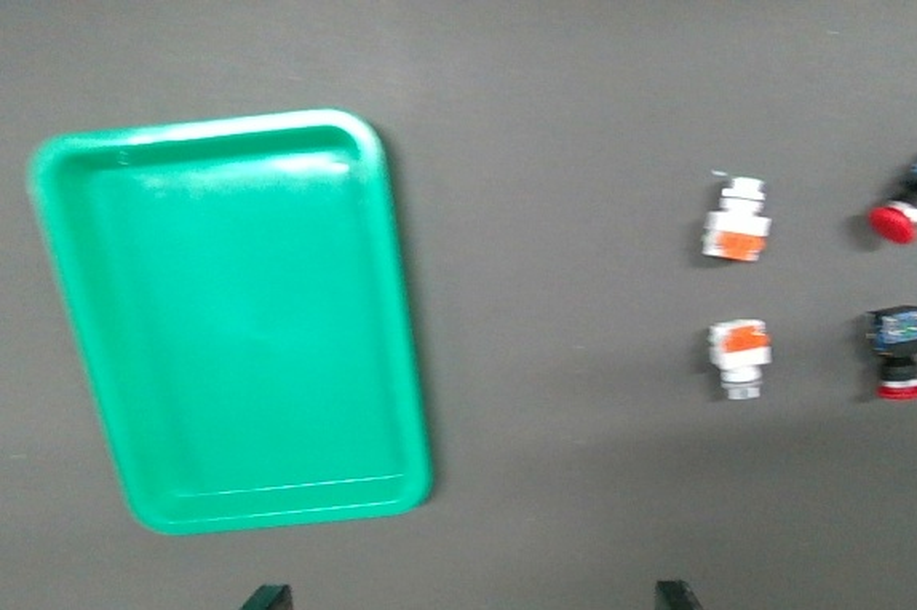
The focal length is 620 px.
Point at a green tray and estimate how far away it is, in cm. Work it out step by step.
Position in the image: (240, 318)
Edges: (201, 122), (259, 528)
Size in pixels = √((259 − 201)² + (528 − 122)²) = 410 px
True size ≈ 33.5 cm
Depth = focal length × true size / size in pixels = 620 × 33.5 / 410 = 50.7 cm
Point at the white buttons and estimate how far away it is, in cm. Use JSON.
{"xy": [735, 221], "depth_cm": 48.2}
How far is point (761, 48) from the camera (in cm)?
47.0
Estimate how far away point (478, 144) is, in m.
0.49
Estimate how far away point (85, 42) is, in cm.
46.2
